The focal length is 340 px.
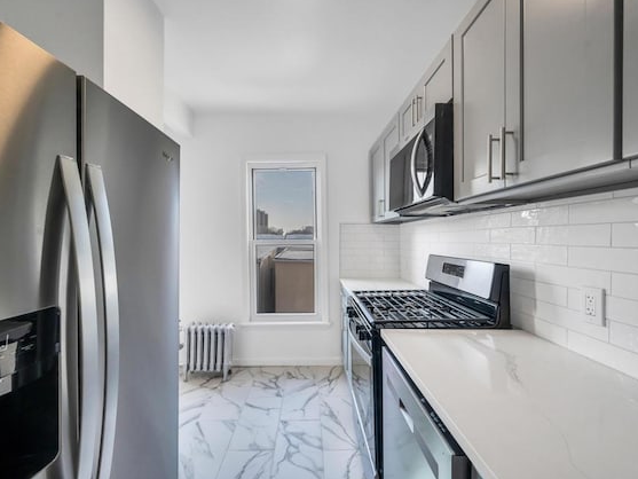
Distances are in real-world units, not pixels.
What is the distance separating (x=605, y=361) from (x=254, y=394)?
2470mm

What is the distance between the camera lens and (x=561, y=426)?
2.46 feet

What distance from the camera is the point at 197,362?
320cm

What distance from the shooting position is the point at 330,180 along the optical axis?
11.4 feet

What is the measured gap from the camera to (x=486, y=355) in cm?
120

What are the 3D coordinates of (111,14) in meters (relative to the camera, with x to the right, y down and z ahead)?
(-0.88, -0.96, 1.42)

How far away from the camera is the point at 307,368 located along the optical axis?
341 centimetres

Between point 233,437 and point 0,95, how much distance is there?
92.1 inches

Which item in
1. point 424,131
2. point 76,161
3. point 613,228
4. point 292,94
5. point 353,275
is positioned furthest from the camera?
point 353,275

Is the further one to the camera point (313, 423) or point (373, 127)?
point (373, 127)

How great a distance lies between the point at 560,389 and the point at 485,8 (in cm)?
127

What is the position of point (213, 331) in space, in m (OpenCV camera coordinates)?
(-1.01, 0.88, 3.23)

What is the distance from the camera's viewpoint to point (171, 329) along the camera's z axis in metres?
1.24

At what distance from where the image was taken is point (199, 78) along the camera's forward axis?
2.65m

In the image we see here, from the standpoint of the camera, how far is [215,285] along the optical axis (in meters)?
3.45

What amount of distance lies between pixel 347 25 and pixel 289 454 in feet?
8.68

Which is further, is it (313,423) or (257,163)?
(257,163)

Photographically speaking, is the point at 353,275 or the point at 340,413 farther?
the point at 353,275

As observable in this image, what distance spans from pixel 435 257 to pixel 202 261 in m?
2.29

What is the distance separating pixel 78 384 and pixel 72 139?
523mm

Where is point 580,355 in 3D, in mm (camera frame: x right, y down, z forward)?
(900, 401, 1192)

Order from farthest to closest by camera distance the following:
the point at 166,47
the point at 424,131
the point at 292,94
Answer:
1. the point at 292,94
2. the point at 166,47
3. the point at 424,131

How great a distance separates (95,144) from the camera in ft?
2.68
